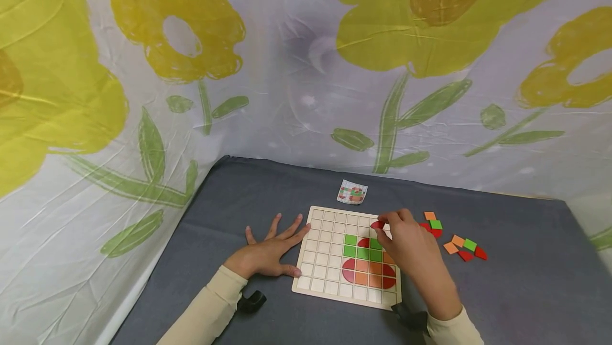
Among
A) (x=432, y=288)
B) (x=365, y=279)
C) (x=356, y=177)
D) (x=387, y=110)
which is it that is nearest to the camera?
(x=432, y=288)

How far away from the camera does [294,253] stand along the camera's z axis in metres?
0.518

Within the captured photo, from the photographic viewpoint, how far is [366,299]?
0.473 m

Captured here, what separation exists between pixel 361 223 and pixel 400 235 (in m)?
0.187

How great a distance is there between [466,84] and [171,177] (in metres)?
0.565

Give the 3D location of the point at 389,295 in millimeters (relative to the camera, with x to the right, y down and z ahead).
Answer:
(157, 279, 477)

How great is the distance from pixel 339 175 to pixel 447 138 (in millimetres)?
297

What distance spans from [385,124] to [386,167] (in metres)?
0.186

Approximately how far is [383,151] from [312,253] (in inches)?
12.62

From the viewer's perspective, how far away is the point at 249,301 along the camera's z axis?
0.406 metres

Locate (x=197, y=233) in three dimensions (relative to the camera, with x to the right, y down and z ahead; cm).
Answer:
(-27.8, 16.0, 55.8)

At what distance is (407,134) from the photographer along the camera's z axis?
518mm

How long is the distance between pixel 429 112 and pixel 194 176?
1.771 feet

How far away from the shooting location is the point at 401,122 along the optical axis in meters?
0.479

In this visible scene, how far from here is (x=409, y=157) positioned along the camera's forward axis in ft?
1.895

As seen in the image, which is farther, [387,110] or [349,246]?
[349,246]

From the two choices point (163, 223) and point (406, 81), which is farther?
point (163, 223)

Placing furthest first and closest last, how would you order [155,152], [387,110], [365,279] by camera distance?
[365,279]
[387,110]
[155,152]

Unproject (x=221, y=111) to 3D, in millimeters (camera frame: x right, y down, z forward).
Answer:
(-199, -148, 502)

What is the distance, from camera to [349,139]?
539 mm

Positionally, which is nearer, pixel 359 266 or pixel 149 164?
pixel 149 164

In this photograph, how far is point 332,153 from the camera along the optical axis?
61.2cm

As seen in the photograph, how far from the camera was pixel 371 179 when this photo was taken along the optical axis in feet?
2.208
